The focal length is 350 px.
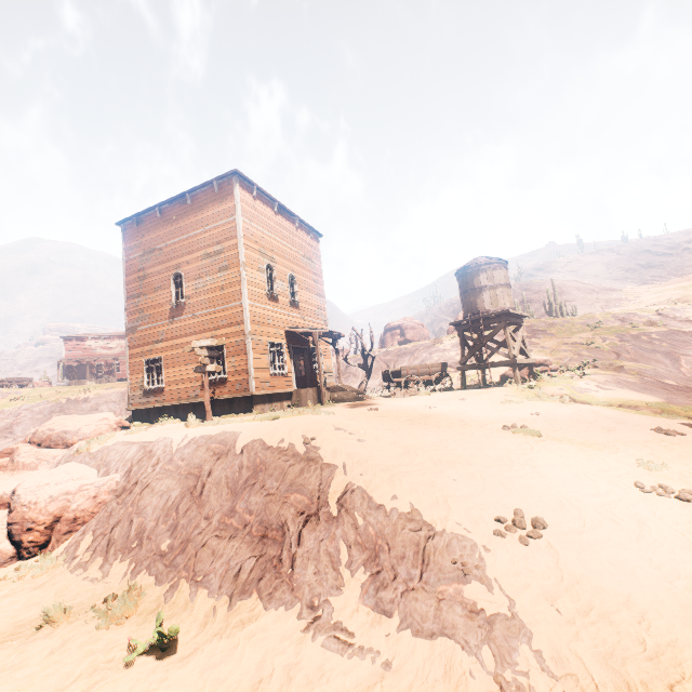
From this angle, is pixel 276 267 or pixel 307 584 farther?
pixel 276 267

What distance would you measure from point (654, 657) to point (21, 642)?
7.76 m

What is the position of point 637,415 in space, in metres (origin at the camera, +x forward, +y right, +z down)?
(11.15, 9.39, 2.25)

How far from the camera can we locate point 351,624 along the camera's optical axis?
165 inches

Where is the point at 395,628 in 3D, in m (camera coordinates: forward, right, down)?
(4.04, 0.57, 3.30)

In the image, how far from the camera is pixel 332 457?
693 cm

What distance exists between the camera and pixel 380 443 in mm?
7762

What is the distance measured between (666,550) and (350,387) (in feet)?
46.3

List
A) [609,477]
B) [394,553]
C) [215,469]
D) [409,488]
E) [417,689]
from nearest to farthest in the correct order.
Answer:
[417,689] → [394,553] → [409,488] → [609,477] → [215,469]

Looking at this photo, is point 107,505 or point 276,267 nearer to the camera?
point 107,505

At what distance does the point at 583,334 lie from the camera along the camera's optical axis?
28.3 metres

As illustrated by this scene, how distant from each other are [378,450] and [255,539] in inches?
114

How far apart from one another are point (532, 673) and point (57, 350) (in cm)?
9537

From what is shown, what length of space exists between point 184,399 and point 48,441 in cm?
521

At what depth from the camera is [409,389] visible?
16.9 metres

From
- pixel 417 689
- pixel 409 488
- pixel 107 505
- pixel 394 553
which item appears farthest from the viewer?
pixel 107 505

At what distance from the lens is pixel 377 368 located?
38.7 m

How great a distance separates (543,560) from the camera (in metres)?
4.19

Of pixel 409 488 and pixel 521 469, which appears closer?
pixel 409 488

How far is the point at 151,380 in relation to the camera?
1752 cm

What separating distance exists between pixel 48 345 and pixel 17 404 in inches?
2228

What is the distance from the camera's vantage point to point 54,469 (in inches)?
389

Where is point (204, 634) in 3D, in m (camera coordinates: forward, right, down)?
(4.62, -1.88, 3.85)
